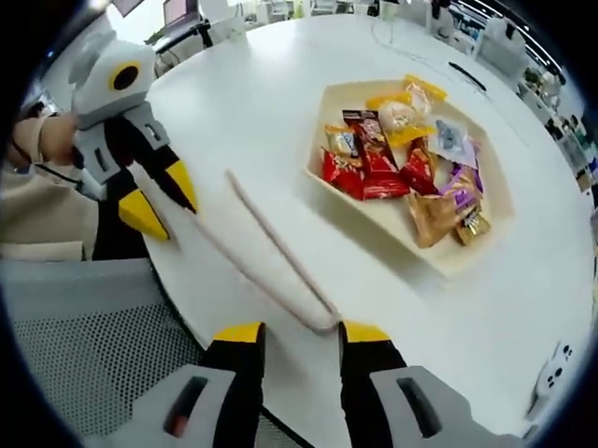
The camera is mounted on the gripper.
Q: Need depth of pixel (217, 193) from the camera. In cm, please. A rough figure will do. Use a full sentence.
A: Seen from the camera, pixel (217, 193) lies at a depth of 17 cm.
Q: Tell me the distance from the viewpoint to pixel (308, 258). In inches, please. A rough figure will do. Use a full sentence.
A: The depth of pixel (308, 258) is 6 in.
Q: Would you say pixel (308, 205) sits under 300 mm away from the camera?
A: yes
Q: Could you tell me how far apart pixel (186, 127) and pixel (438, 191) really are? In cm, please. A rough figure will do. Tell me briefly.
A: Straight-line distance, pixel (186, 127) to pixel (438, 191): 30 cm.
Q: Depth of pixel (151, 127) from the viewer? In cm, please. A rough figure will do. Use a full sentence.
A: The range from the camera to pixel (151, 127) is 12 cm.
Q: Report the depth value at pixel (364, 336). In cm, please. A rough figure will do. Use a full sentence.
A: Pixel (364, 336) appears at a camera distance of 8 cm.
